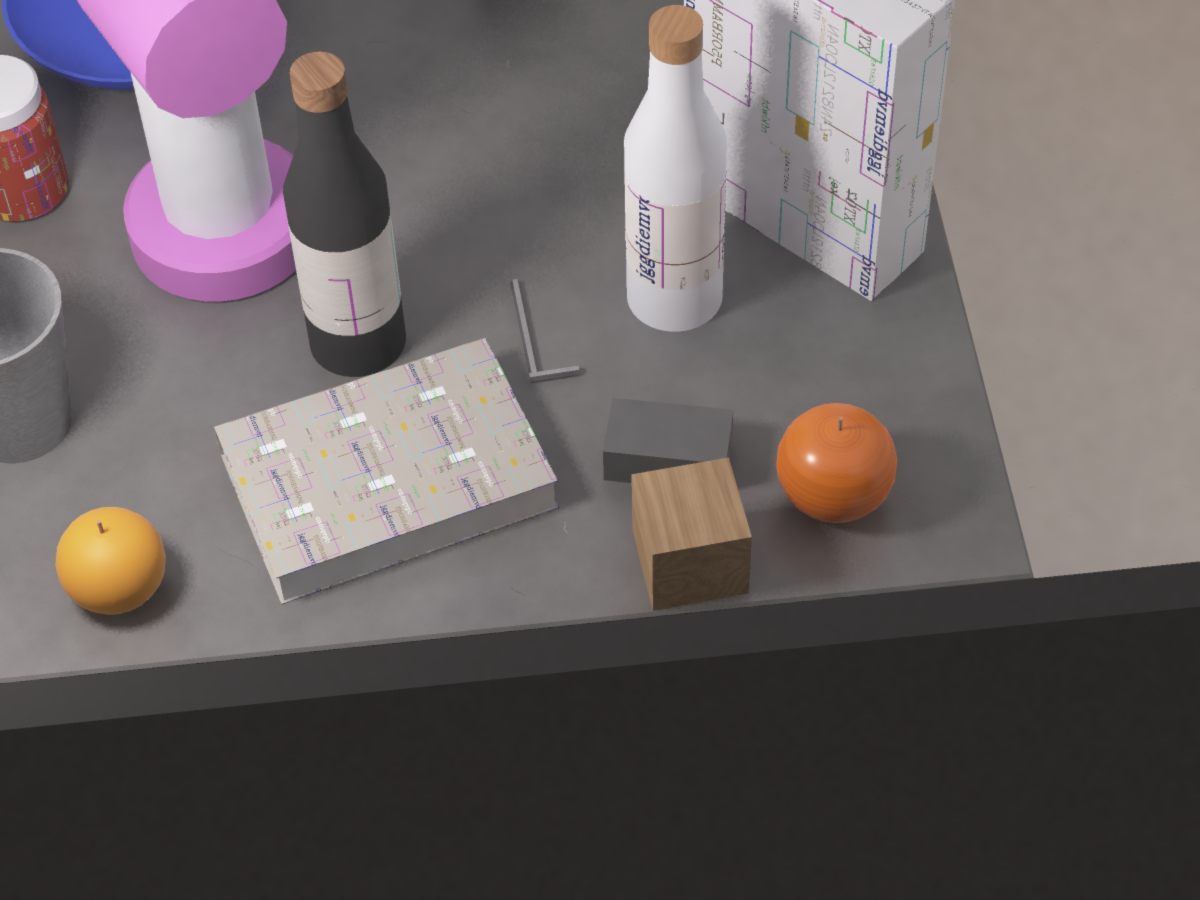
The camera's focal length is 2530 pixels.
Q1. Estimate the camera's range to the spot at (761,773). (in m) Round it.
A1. The picture puts the spot at (761,773) at a depth of 1.0 meters.

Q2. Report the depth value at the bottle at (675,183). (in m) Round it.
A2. In camera coordinates, the bottle at (675,183) has a depth of 1.5 meters.

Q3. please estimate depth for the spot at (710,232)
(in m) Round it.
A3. Relative to the camera, the spot at (710,232) sits at a depth of 1.5 meters.

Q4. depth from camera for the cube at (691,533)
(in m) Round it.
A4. The camera sees the cube at (691,533) at a depth of 1.4 meters.

